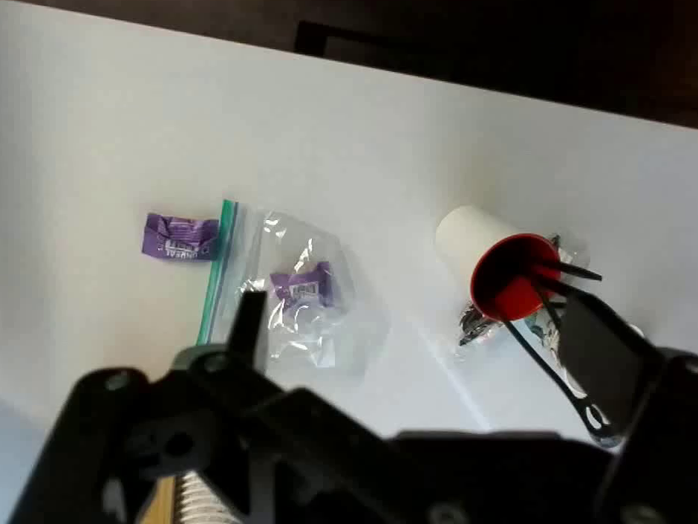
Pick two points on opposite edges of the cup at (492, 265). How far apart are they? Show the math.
Actual size ≈ 10.4 cm
Edge pixels: (435, 240), (533, 284)
Apparent size = √((533 − 435)² + (284 − 240)²) = 107 px
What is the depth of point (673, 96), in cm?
142.1
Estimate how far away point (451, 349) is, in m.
0.65
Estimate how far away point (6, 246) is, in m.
0.51
